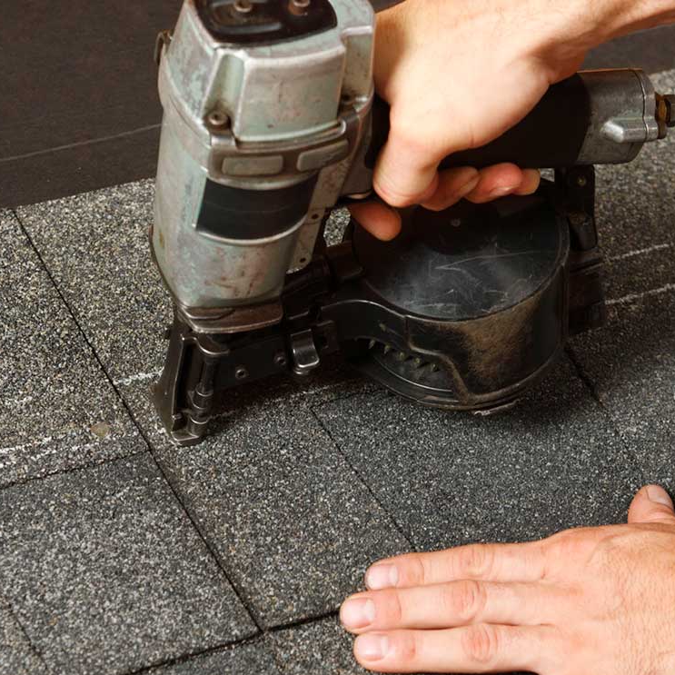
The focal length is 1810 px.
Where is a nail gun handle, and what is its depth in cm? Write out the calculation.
Location: (561, 125)
Endpoints: (367, 155), (654, 110)
Size in pixels = sqrt((654 - 367)**2 + (155 - 110)**2) = 291 px
True size ~ 13.3 cm
Depth = focal length * true size / size in pixels = 1810 * 13.3 / 291 = 82.7 cm
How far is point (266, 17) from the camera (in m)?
0.72
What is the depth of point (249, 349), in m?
0.86
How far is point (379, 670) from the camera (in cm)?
81.2
